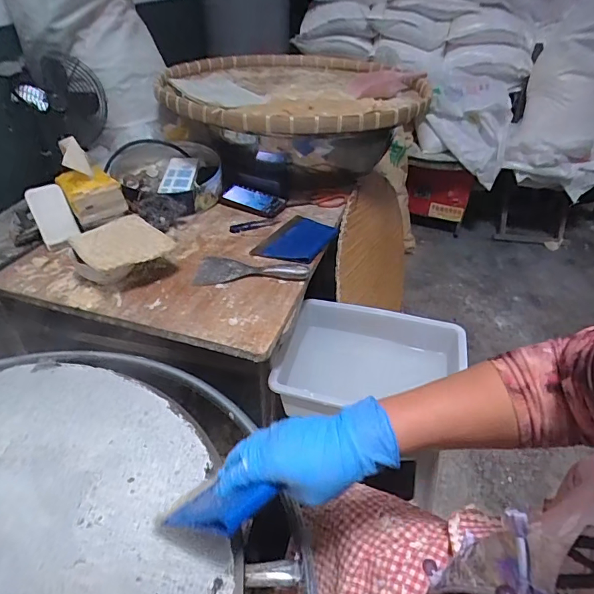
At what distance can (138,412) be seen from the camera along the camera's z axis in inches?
22.40

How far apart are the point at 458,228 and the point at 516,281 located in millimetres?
430

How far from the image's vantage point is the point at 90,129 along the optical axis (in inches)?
46.99

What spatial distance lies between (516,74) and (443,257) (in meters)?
0.753

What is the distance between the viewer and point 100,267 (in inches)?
28.61

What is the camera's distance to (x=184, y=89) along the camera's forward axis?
4.106 ft

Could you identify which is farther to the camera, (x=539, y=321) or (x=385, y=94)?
(x=539, y=321)

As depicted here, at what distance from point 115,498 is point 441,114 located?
1.725m

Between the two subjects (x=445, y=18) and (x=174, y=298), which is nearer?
(x=174, y=298)

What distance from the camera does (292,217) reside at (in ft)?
3.426

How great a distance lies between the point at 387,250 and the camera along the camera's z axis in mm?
1351

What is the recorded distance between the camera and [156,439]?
1.764ft

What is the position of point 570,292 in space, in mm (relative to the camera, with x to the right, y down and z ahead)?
(1077, -17, 1719)

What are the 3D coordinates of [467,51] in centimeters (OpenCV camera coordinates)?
(68.3, -98.2, 174.3)

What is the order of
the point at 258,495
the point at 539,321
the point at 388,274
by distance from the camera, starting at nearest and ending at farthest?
the point at 258,495 < the point at 388,274 < the point at 539,321

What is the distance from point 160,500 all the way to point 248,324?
323mm

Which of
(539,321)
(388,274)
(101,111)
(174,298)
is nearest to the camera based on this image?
(174,298)

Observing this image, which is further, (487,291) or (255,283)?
(487,291)

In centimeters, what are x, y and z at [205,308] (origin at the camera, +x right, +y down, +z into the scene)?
(-16.0, 1.9, 76.6)

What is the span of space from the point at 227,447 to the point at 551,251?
160.8cm

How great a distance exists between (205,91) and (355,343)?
83.9cm

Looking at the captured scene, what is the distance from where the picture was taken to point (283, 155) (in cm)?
114.1

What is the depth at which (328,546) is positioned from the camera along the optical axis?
54.9cm
